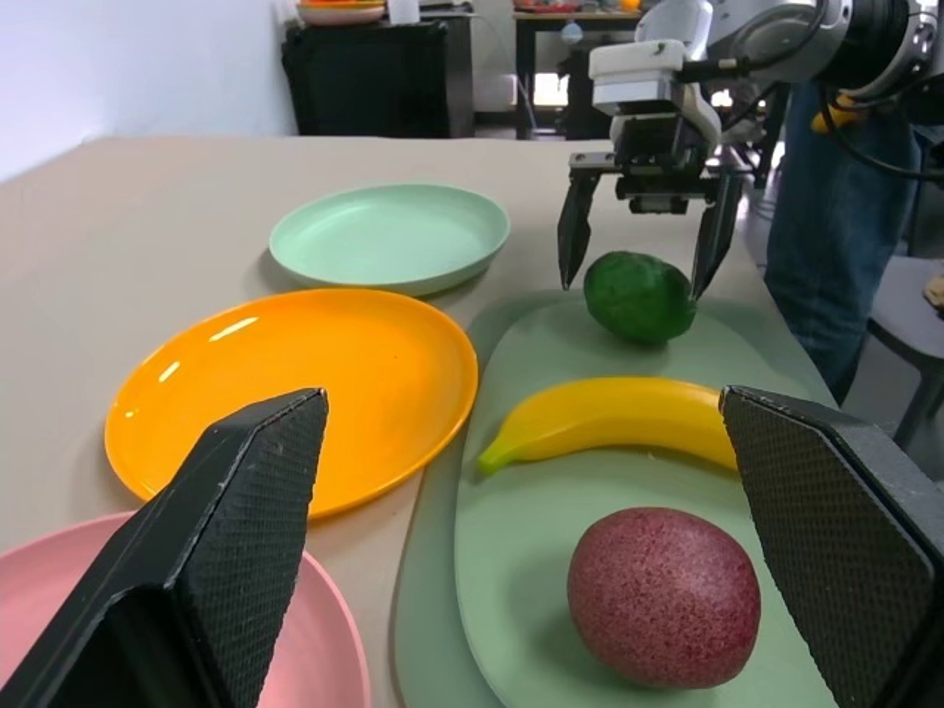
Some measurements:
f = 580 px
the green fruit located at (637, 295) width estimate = 7 cm.
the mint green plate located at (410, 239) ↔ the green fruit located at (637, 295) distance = 23 cm.
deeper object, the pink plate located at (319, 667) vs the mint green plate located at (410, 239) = The mint green plate.
